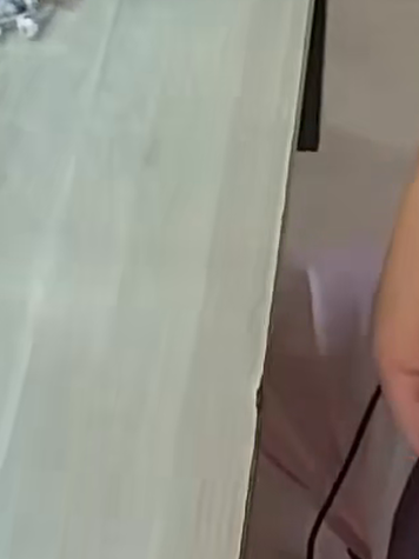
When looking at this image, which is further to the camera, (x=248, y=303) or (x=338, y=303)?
(x=338, y=303)

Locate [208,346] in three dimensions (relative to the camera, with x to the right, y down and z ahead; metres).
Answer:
(0.000, 0.024, 0.286)

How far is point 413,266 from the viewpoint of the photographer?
12.44 inches

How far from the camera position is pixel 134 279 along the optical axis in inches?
11.79

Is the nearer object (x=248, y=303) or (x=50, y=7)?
(x=248, y=303)

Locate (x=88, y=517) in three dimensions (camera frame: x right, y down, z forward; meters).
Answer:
(-0.039, 0.078, 0.262)

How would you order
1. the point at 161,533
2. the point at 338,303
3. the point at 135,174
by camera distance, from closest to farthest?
the point at 161,533, the point at 135,174, the point at 338,303

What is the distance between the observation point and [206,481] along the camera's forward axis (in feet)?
0.880

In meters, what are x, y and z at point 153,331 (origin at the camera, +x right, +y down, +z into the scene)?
(-0.020, 0.019, 0.289)

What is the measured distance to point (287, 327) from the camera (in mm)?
509

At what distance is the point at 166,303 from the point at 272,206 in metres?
0.056

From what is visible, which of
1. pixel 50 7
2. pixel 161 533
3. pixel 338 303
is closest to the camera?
pixel 161 533

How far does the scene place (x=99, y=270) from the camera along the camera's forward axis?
0.302 m

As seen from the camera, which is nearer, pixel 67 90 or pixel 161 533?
pixel 161 533

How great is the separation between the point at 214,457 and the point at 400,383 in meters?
0.096

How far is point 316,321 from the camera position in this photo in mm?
511

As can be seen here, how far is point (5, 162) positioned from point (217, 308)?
0.110 m

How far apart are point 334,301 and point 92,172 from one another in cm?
23.5

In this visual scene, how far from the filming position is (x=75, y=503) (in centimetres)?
26.4

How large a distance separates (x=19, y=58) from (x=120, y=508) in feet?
0.652

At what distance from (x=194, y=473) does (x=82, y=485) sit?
37 mm

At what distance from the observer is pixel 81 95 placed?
1.127 ft

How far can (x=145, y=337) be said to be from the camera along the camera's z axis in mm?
288
